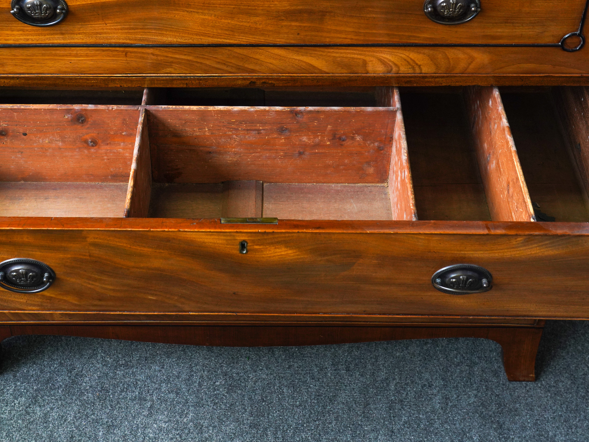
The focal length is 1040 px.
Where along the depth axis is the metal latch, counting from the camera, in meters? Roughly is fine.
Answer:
1.3m
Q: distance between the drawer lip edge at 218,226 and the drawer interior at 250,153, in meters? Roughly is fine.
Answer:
0.3m
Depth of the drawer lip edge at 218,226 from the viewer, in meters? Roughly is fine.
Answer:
1.3m
